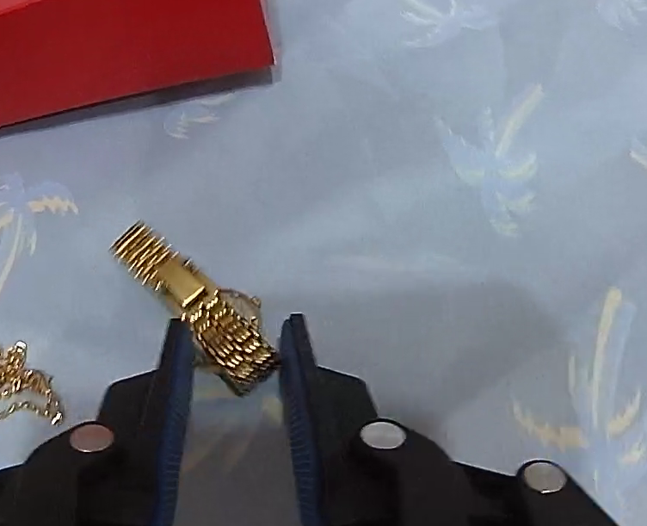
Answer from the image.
The depth of the surface at (428, 97) exceeds that of the gold watch @ (214, 316) by 4.1cm.
The direct distance between the surface at (334, 240) and the gold watch @ (214, 316) works out to 4.0cm.
For the surface at (317, 231) versus the surface at (497, 435), the deeper object is the surface at (317, 231).
The distance of the surface at (283, 4) from the surface at (29, 40) is about 10.7cm.
The photo places the surface at (129, 77) at a depth of 16.4cm.
Measured from the camera, the farther of the surface at (29, 40) and the surface at (283, 4) is the surface at (283, 4).
